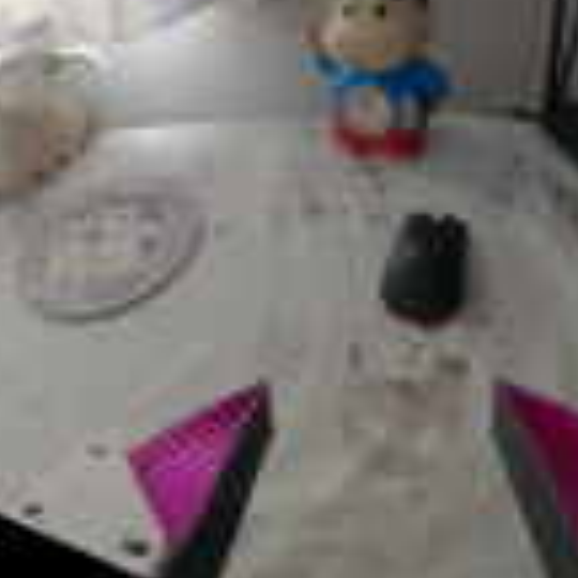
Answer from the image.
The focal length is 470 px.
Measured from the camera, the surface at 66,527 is 3 inches away.
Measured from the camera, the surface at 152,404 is 13 inches away.
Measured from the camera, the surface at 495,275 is 15 inches away.
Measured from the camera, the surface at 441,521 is 10 inches away.
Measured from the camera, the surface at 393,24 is 16 inches away.
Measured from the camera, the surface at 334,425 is 12 inches away.
